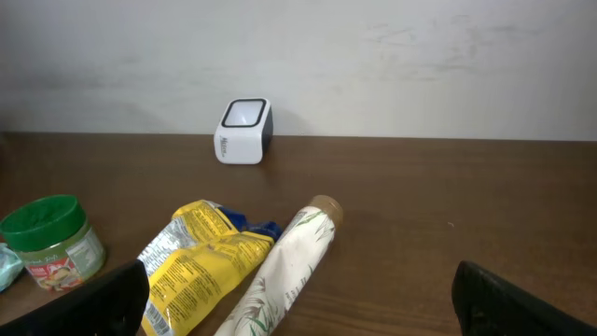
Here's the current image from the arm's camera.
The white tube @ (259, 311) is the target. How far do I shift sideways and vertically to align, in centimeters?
left: 2.7, down: 12.0
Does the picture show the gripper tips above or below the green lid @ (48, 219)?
below
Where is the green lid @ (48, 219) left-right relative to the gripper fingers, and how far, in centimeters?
left: 25.0
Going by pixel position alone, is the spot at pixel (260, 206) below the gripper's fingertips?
no
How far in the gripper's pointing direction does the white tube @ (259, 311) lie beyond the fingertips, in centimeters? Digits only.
8.8
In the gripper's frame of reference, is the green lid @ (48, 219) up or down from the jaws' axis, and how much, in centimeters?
down: 10.3
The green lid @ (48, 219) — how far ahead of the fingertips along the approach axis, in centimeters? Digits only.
17.9
